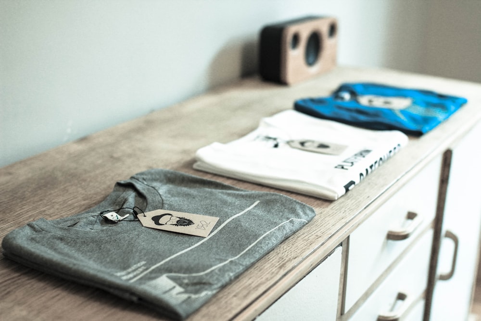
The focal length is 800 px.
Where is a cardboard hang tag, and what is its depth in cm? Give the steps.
Location: (178, 222)
Edge pixels: (137, 217), (213, 225)
Size in the image = sqrt((213 - 137)^2 + (225 - 217)^2) = 76 px
Physical size ≈ 10.6 cm
Depth = focal length * physical size / size in the image = 800 * 10.6 / 76 = 111.6 cm
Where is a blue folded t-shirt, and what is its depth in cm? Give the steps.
Location: (384, 107)
Edge pixels: (294, 104), (464, 103)
Size in the image = sqrt((464 - 294)^2 + (104 - 103)^2) = 170 px
Physical size ≈ 33.3 cm
Depth = focal length * physical size / size in the image = 800 * 33.3 / 170 = 156.7 cm
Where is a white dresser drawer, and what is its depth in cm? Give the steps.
Location: (393, 225)
Edge pixels: (344, 310), (439, 157)
Size in the image = sqrt((439 - 344)^2 + (310 - 157)^2) = 180 px
Physical size ≈ 29.2 cm
Depth = focal length * physical size / size in the image = 800 * 29.2 / 180 = 129.8 cm
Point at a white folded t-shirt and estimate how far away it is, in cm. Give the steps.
Location: (302, 154)
Edge pixels: (196, 157), (406, 143)
Size in the image = sqrt((406 - 196)^2 + (157 - 143)^2) = 210 px
Physical size ≈ 34.6 cm
Depth = focal length * physical size / size in the image = 800 * 34.6 / 210 = 131.8 cm
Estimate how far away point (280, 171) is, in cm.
125.2
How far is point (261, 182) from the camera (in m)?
1.247
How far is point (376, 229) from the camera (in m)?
1.246
